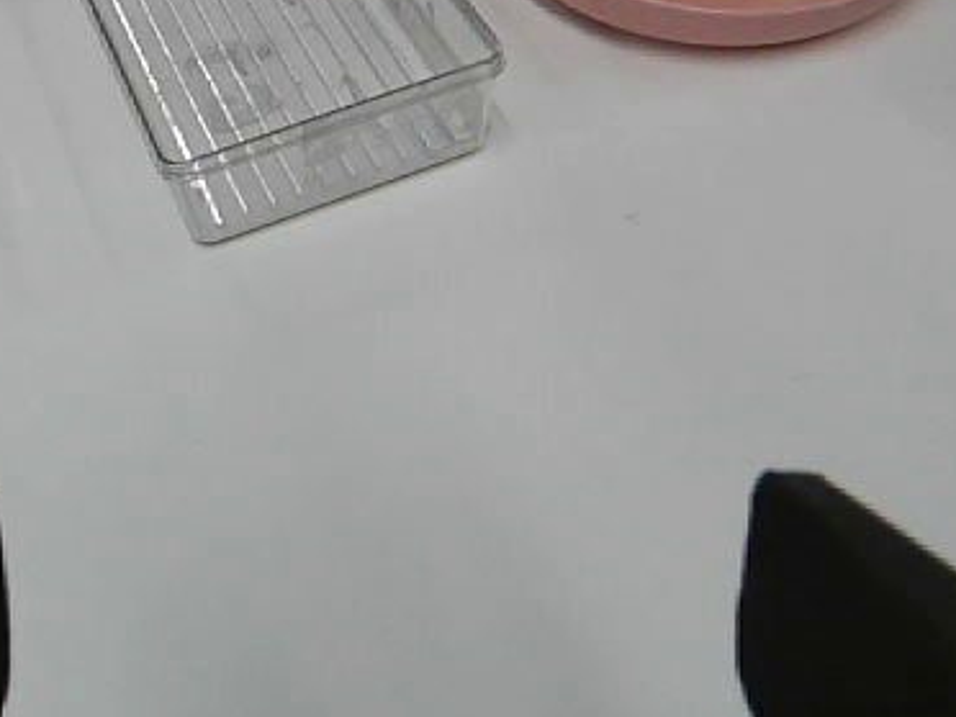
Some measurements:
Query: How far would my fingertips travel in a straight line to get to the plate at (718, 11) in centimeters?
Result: 42.4 cm
